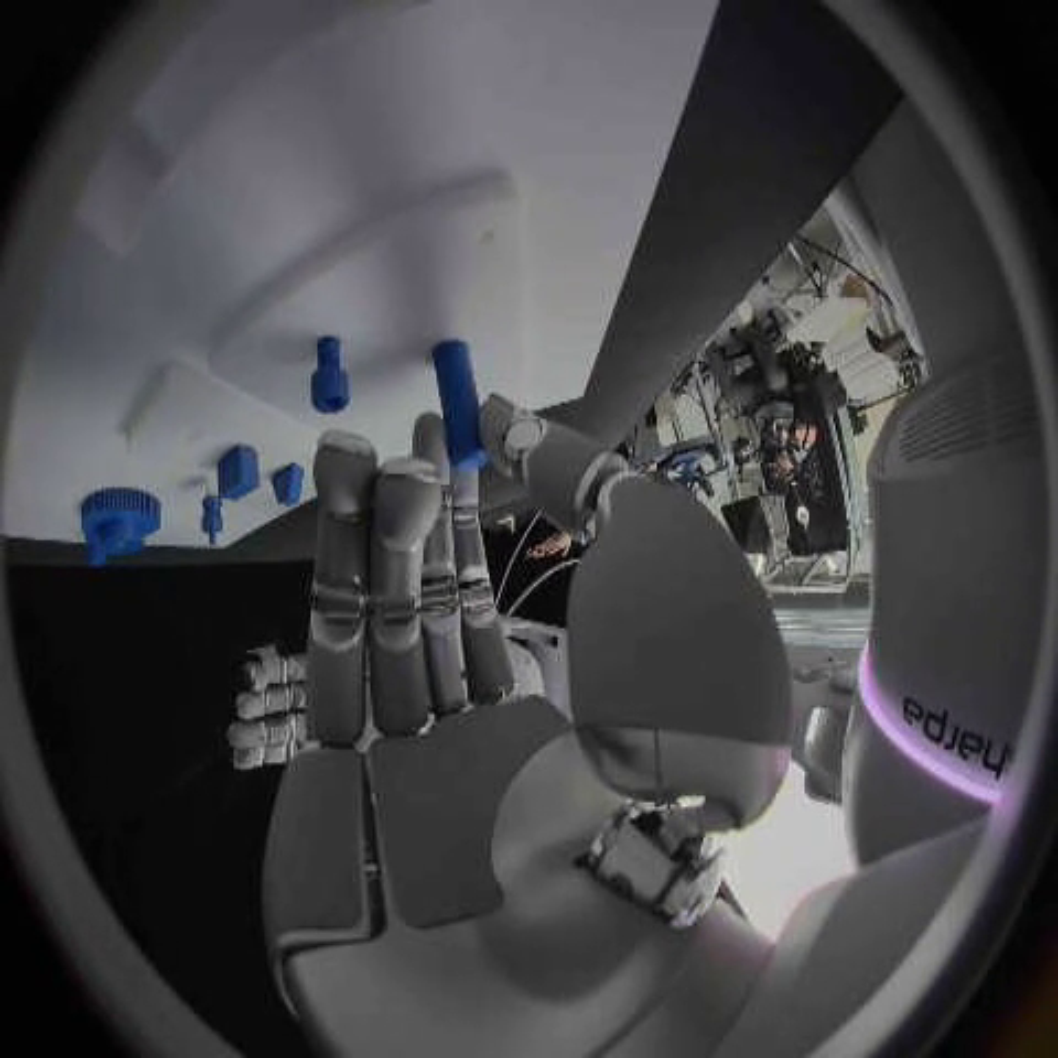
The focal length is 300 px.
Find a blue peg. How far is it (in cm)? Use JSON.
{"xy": [457, 404], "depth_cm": 10.5}
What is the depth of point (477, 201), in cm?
6.4
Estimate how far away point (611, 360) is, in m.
0.18
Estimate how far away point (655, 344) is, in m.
0.17
